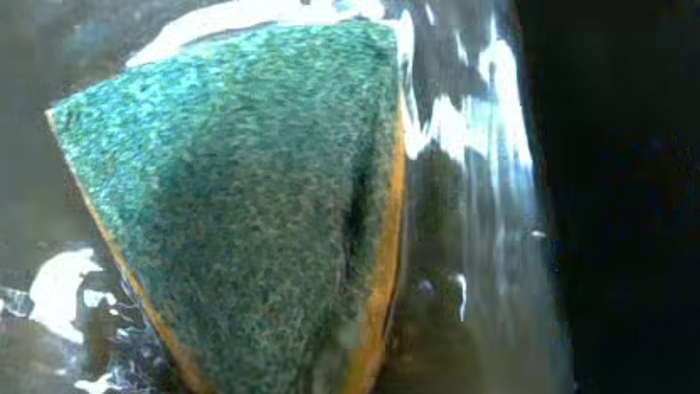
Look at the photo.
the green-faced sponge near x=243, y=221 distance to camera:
9 cm
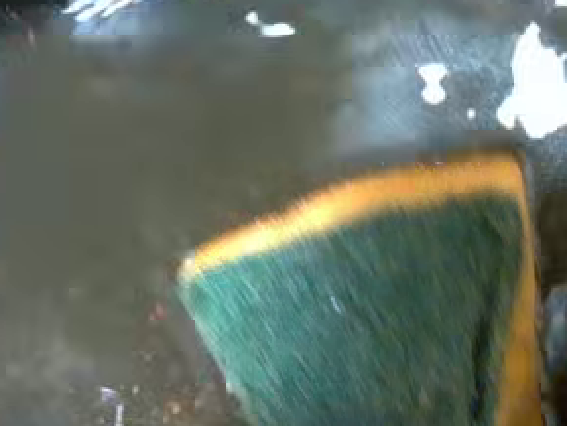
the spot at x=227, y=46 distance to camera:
12 cm
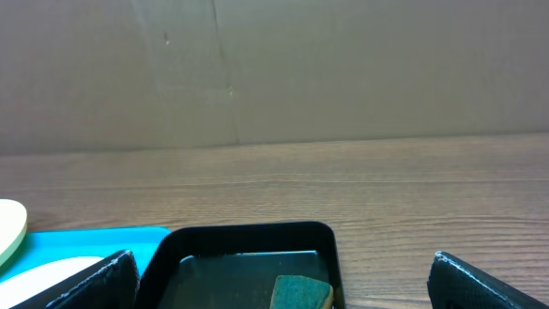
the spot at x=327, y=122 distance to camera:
60 cm
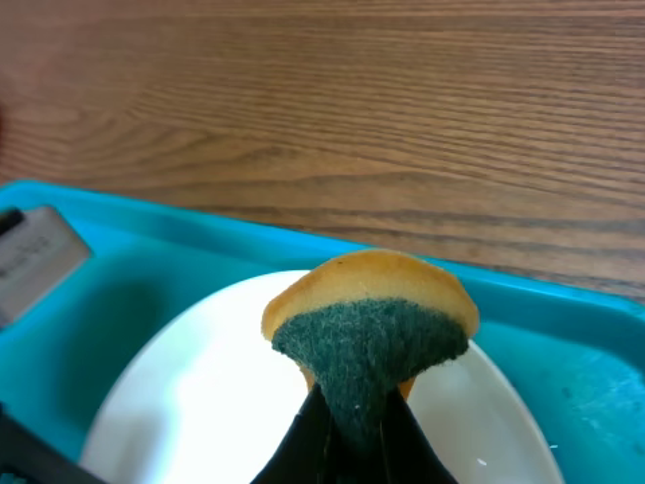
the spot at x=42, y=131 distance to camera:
34 cm
